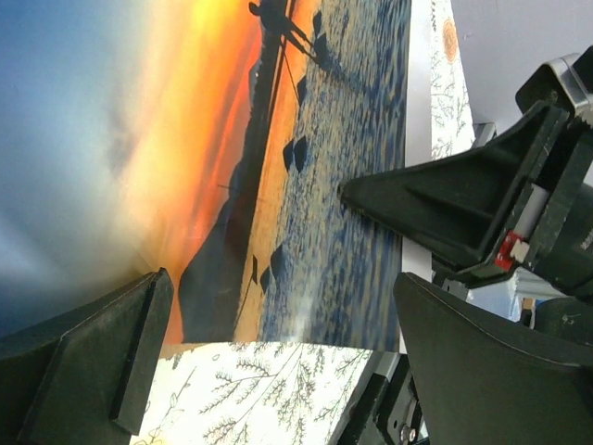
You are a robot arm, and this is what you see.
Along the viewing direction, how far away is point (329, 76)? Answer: About 9.2 inches
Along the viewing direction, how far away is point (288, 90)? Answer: About 8.1 inches
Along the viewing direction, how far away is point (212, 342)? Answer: About 6.8 inches
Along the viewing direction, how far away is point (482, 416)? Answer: About 3.3 inches
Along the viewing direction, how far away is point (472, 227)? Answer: About 8.5 inches
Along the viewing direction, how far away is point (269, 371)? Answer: About 8.1 inches
